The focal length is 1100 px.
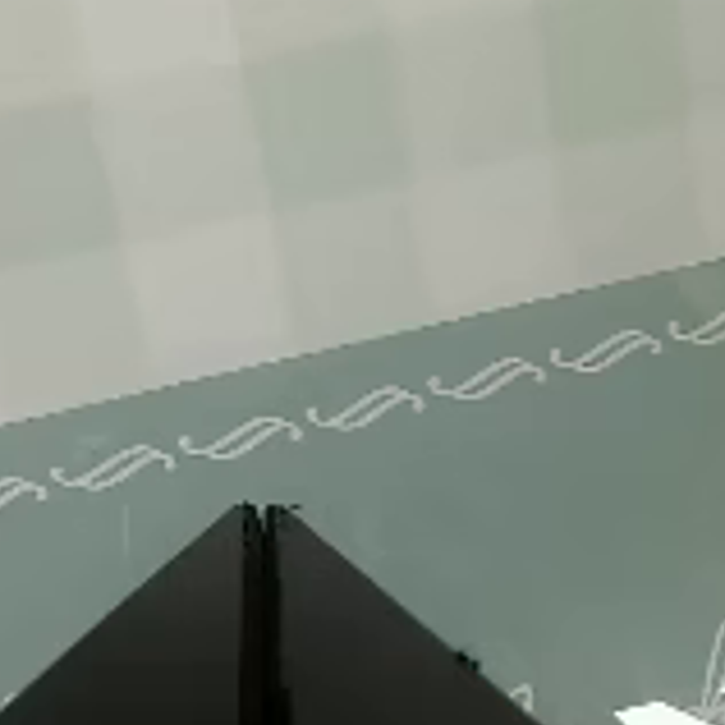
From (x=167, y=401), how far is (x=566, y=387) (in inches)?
4.43

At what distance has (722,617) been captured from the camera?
339 millimetres

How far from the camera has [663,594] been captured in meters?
0.334

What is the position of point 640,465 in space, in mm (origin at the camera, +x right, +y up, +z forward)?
(80, -30, 326)

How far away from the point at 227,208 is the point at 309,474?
0.077 metres

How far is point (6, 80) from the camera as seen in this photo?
0.273 meters

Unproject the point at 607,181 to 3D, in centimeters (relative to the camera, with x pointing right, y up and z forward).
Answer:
(6.7, 5.0, 31.0)

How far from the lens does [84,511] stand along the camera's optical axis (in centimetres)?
29.4

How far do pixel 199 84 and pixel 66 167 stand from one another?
0.040 m

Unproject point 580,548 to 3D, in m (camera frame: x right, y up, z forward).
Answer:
(0.063, -0.054, 0.327)

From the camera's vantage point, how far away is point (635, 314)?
1.045ft

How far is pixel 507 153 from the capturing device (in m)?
0.303

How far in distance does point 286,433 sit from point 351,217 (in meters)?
0.061

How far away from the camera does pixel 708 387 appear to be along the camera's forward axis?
1.072 ft

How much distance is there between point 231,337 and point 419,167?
6.8 centimetres

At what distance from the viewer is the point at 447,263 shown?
30.5 cm

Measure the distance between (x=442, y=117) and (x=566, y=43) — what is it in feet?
0.127

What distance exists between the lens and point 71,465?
292mm
